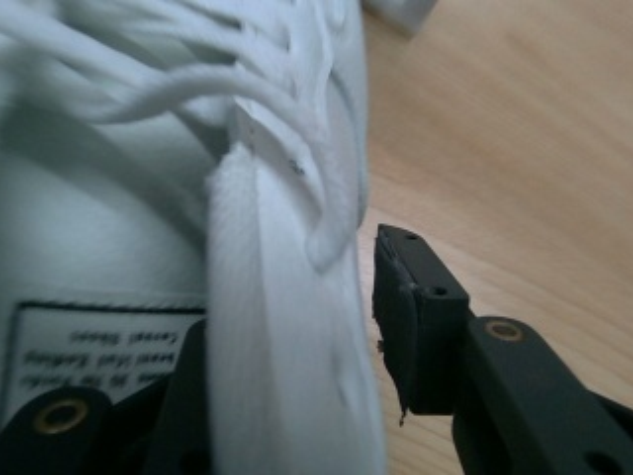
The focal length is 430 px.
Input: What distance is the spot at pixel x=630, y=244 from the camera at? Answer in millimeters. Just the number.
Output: 190
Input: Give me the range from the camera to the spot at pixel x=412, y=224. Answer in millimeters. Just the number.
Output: 166
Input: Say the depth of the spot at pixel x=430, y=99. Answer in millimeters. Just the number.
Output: 179
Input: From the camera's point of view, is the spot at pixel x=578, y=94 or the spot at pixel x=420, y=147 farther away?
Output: spot at pixel x=578, y=94
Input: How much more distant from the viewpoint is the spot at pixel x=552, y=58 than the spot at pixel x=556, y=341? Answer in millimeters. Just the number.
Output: 29
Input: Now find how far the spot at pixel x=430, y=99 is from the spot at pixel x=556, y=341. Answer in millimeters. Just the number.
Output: 109
